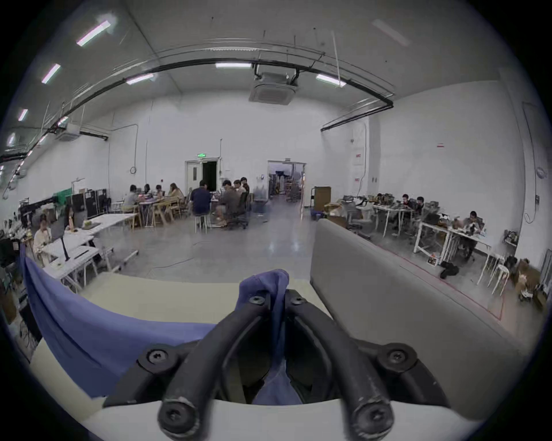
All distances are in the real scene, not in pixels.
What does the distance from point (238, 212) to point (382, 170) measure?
6.48 meters

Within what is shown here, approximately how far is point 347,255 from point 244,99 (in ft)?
24.62

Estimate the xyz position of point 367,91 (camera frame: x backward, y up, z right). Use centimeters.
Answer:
(-275.3, 318.9, 225.6)

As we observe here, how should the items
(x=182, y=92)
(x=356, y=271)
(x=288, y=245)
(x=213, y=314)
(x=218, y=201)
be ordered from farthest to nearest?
(x=182, y=92), (x=218, y=201), (x=288, y=245), (x=213, y=314), (x=356, y=271)

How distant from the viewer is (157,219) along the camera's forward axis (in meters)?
4.15

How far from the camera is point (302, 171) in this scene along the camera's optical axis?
7360 millimetres

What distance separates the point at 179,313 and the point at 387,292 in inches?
43.84

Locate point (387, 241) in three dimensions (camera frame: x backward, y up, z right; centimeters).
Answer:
(-349.3, -51.6, 280.8)

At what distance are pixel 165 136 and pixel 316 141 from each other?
6.73 metres

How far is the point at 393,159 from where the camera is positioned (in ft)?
17.97

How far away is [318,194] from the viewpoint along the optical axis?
17.472 feet

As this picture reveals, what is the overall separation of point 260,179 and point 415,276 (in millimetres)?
6788

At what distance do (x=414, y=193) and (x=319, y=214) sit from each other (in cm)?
390.0

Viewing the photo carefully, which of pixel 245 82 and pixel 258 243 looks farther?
pixel 245 82

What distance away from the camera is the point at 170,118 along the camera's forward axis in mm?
5151

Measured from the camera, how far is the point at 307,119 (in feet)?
21.34

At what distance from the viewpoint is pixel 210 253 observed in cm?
273.4

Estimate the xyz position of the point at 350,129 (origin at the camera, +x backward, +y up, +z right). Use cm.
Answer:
(-703.5, 469.1, 387.5)

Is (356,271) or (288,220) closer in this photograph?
(356,271)

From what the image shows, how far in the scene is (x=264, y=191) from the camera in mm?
6710

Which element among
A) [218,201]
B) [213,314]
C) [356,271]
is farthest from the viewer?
[218,201]

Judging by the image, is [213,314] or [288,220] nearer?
[213,314]

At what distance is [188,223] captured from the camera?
4.45 meters
